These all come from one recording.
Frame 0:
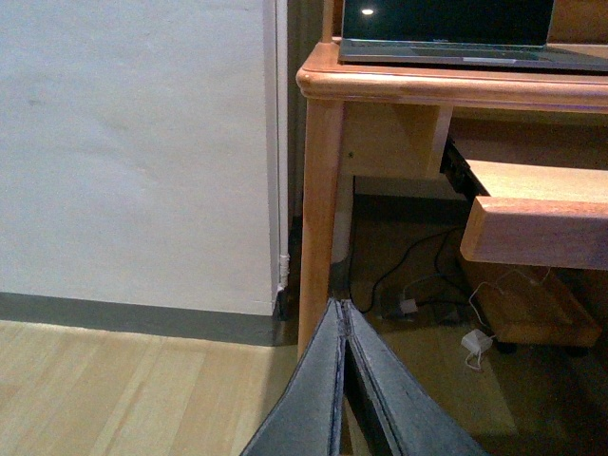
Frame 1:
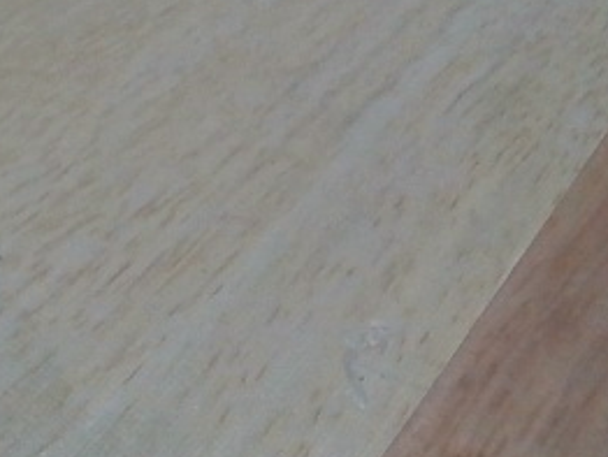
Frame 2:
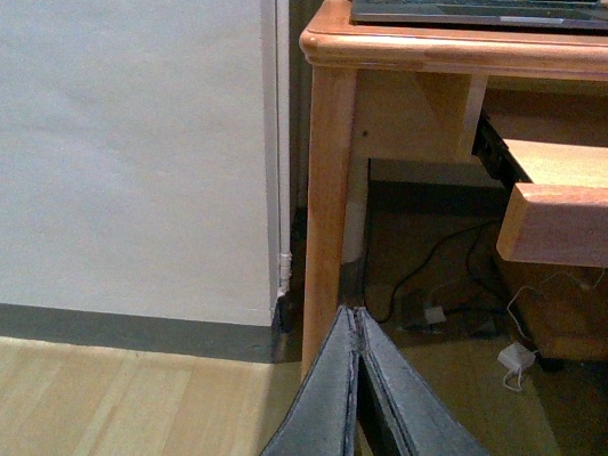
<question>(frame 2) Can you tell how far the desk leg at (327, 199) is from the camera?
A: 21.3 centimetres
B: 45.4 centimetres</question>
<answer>B</answer>
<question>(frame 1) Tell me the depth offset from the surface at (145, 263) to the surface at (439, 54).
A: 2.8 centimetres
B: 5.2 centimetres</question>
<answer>A</answer>
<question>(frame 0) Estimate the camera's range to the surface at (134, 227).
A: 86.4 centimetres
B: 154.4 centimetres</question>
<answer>A</answer>
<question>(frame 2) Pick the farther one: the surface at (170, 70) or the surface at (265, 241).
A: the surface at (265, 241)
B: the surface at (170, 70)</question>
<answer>A</answer>
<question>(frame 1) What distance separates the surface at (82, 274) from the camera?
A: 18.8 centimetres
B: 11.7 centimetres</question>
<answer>B</answer>
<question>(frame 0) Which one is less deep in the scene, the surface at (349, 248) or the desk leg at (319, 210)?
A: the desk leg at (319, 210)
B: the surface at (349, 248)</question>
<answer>A</answer>
